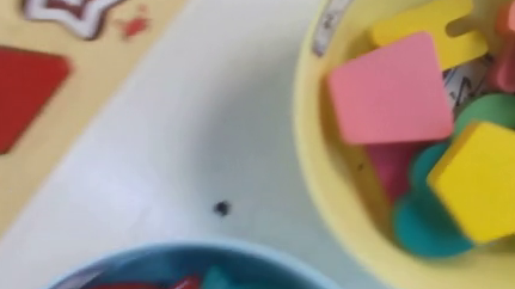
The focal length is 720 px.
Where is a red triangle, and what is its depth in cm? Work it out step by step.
Position in the image: (8, 87)
Opposite edges: (6, 152), (22, 51)
Size in the image = √((22 − 6)² + (152 − 51)²) = 102 px
Physical size ≈ 3.1 cm
Depth = focal length × physical size ÷ size in the image = 720 × 3.1 ÷ 102 = 21.9 cm
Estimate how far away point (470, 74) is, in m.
0.238
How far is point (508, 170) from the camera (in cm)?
21.0
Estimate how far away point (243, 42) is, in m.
0.241
